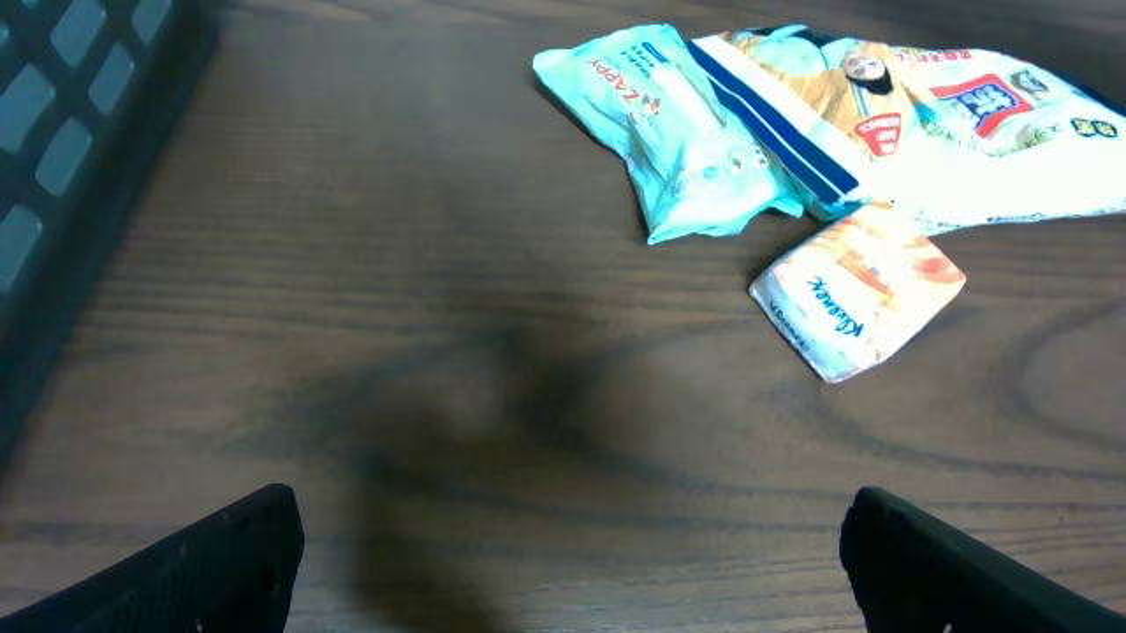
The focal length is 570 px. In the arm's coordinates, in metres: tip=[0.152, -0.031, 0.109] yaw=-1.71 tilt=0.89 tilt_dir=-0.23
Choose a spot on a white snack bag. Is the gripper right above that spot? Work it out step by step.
White snack bag: pixel (952, 122)
Spot straight below the gripper: (525, 551)
Error right in the picture ≈ 0.188 m
Error up in the picture ≈ 0.186 m
Picture right, in the arm's axes = (cos(yaw), sin(yaw)) = (cos(-1.71), sin(-1.71)) = (-0.139, -0.990)
Picture up, in the arm's axes = (-sin(yaw), cos(yaw)) = (0.990, -0.139)
Move = error right × picture right + error up × picture up = 0.188 × (-0.139, -0.990) + 0.186 × (0.990, -0.139) = (0.158, -0.212) m
Goal = tip + move = (0.152, -0.031) + (0.158, -0.212) = (0.310, -0.243) m
Length of the move = √(0.158² + (-0.212)²) = 0.264 m
Lined up (within 0.02 m)? 0.264 ≥ 0.02, so no
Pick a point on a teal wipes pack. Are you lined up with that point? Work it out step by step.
Teal wipes pack: pixel (678, 122)
Spot straight below the gripper: (525, 551)
Error right in the picture ≈ 0.059 m
Error up in the picture ≈ 0.178 m
Picture right, in the arm's axes = (cos(yaw), sin(yaw)) = (cos(-1.71), sin(-1.71)) = (-0.139, -0.990)
Picture up, in the arm's axes = (-sin(yaw), cos(yaw)) = (0.990, -0.139)
Move = error right × picture right + error up × picture up = 0.059 × (-0.139, -0.990) + 0.178 × (0.990, -0.139) = (0.168, -0.083) m
Goal = tip + move = (0.152, -0.031) + (0.168, -0.083) = (0.320, -0.114) m
Length of the move = √(0.168² + (-0.083)²) = 0.187 m
Lined up (within 0.02 m)? 0.187 ≥ 0.02, so no
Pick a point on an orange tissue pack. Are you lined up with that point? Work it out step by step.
Orange tissue pack: pixel (859, 289)
Spot straight below the gripper: (525, 551)
Error right in the picture ≈ 0.132 m
Error up in the picture ≈ 0.101 m
Picture right, in the arm's axes = (cos(yaw), sin(yaw)) = (cos(-1.71), sin(-1.71)) = (-0.139, -0.990)
Picture up, in the arm's axes = (-sin(yaw), cos(yaw)) = (0.990, -0.139)
Move = error right × picture right + error up × picture up = 0.132 × (-0.139, -0.990) + 0.101 × (0.990, -0.139) = (0.082, -0.145) m
Goal = tip + move = (0.152, -0.031) + (0.082, -0.145) = (0.234, -0.176) m
Length of the move = √(0.082² + (-0.145)²) = 0.167 m
Lined up (within 0.02 m)? 0.167 ≥ 0.02, so no
